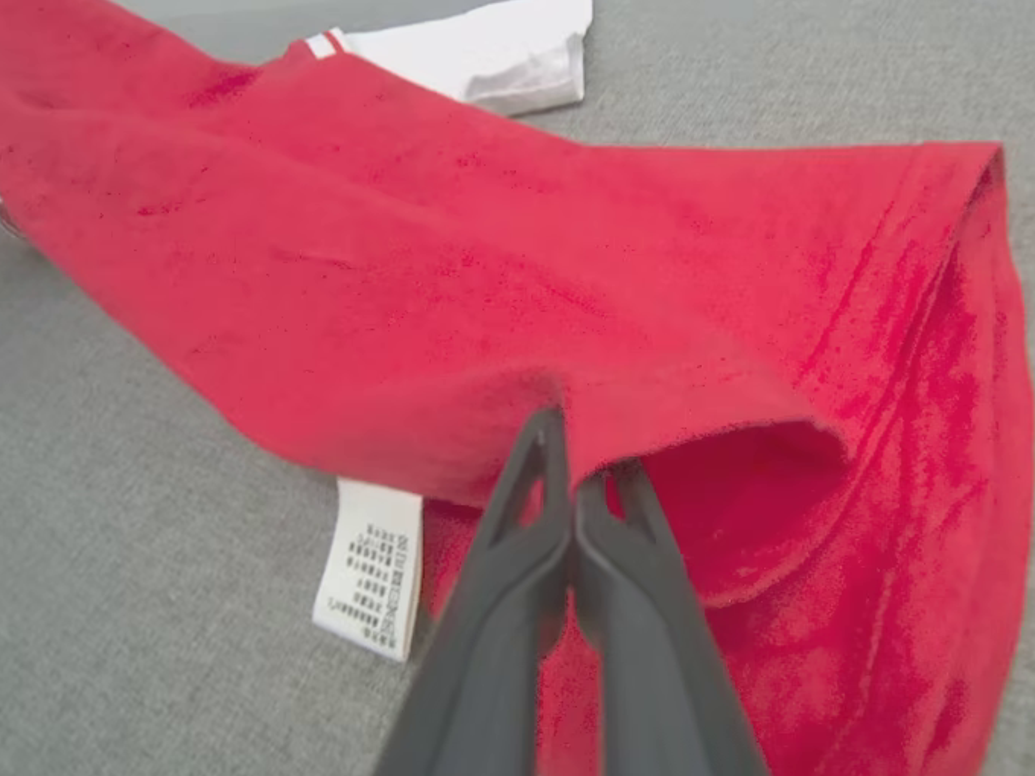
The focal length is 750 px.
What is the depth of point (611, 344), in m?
0.143
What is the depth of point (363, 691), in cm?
14.4
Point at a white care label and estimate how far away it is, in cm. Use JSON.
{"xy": [369, 566], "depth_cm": 14.5}
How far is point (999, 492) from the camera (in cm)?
12.8
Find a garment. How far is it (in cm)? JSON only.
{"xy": [498, 268], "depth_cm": 16.3}
